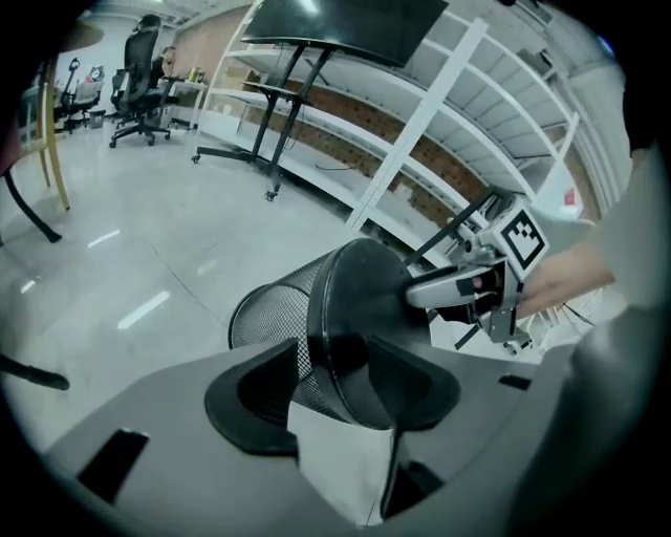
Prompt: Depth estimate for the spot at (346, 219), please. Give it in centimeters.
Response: 120.8

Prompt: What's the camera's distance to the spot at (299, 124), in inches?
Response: 54.5

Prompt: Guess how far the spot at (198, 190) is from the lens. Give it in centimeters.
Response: 61.0

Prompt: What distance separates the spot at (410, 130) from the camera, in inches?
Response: 27.7

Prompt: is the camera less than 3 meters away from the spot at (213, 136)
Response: Yes

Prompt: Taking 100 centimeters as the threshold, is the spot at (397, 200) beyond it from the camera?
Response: Yes

